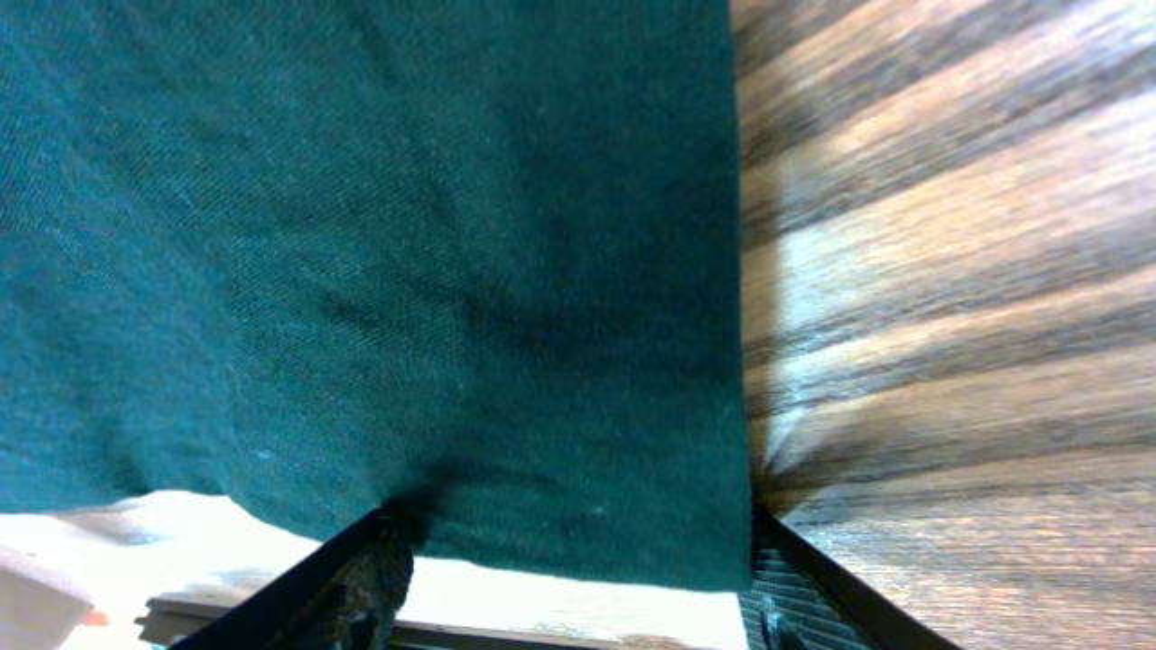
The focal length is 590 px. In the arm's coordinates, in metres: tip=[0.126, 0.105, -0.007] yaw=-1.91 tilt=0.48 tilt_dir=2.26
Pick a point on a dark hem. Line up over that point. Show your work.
Dark hem: at (540, 524)
Going straight down, the gripper lands at: (576, 519)
Gap right in the picture ≈ -0.006 m
Gap up in the picture ≈ -0.006 m
Picture right, in the arm's axes = (cos(yaw), sin(yaw)) = (cos(-1.91), sin(-1.91)) = (-0.333, -0.943)
Picture up, in the arm's axes = (-sin(yaw), cos(yaw)) = (0.943, -0.333)
Move = gap right * picture right + gap up * picture up = -0.006 * (-0.333, -0.943) + (-0.006) * (0.943, -0.333) = (-0.004, 0.008) m
New position = tip + move = (0.126, 0.105) + (-0.004, 0.008) = (0.122, 0.113) m
Distance to move = sqrt((-0.004)^2 + 0.008^2) = 0.009 m
Lined up before the move (within 0.02 m)? 0.009 < 0.02, so yes
